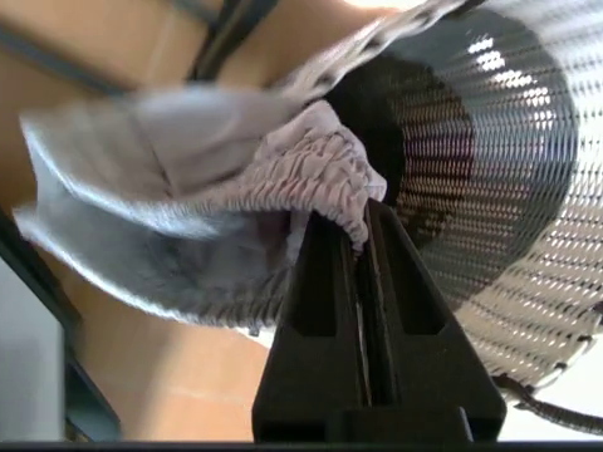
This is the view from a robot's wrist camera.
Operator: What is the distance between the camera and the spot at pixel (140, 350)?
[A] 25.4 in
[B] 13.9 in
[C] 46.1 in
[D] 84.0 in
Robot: A
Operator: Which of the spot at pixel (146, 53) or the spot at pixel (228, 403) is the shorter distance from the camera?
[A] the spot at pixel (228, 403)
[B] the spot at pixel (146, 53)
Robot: B
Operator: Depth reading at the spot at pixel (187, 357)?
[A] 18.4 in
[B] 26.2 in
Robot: B
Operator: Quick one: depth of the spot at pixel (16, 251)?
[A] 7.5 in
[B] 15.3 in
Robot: B
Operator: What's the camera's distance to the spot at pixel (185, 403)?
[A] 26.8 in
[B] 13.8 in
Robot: A
